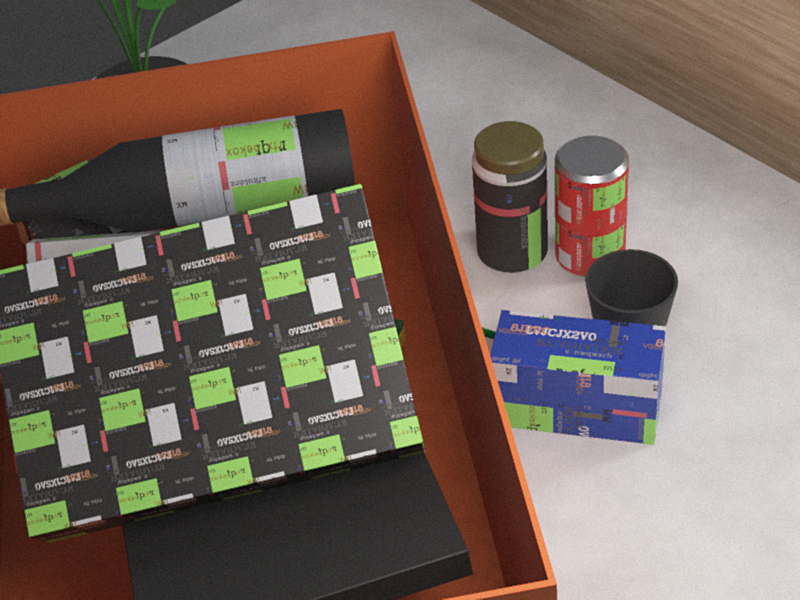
**Question:** In three-dimensional space, how far apart are the box located at (580, 375) and the cup located at (631, 287)?
**Answer:** Around 0.5 ft.

**Question:** Which has the larger distance to the camera, point (325, 471) or the cup located at (631, 287)?
**Answer:** The cup located at (631, 287) is further.

**Question:** Along the viewing direction, how far away is the jar located at (510, 196)?
**Answer:** 4.5 ft or so.

**Question:** How far are point (522, 392) and the jar located at (510, 196) from each other?
**Answer:** Around 0.6 ft.

**Question:** What's the camera depth reading for point (223, 560)?
**Answer:** 3.4 ft or so.

**Question:** Is it more than 8.5 ft from the camera to point (753, 502)?
**Answer:** No.

**Question:** Depth to point (555, 524), please.
**Answer:** About 4.0 ft from the camera.

